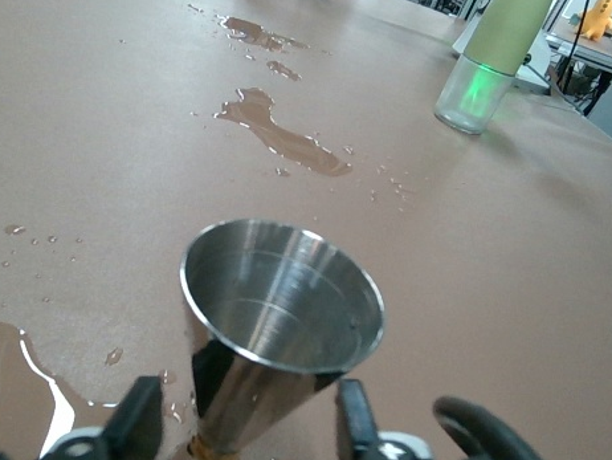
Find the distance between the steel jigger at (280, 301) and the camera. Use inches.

5.4

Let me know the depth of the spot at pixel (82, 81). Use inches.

17.0

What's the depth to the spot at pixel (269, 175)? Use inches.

16.0

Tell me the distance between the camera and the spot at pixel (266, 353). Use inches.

5.4

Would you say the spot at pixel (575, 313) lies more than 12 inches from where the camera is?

Yes

